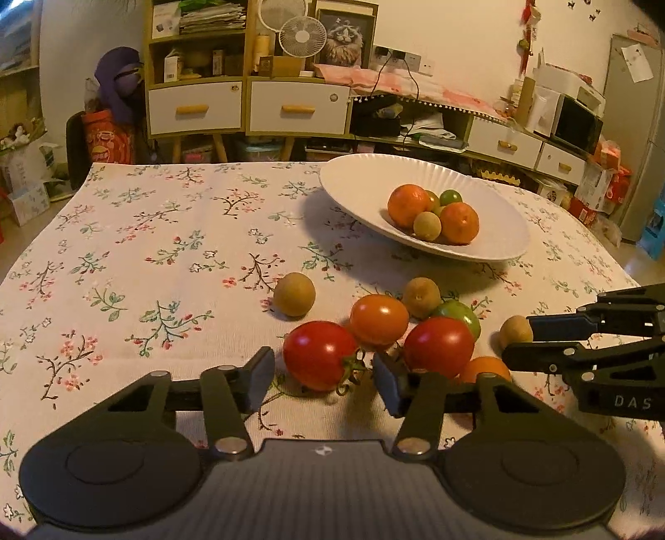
### Suppose a hand passes sideways just in front of the lens, blocking the small beige round fruit near (294, 297) earlier than the red tomato near (439, 345). From which side, right or left, did it enter?
left

### Which direction, left or right, in the image should the red tomato near (439, 345) be carried to place it onto the small beige round fruit near (294, 297)?
left

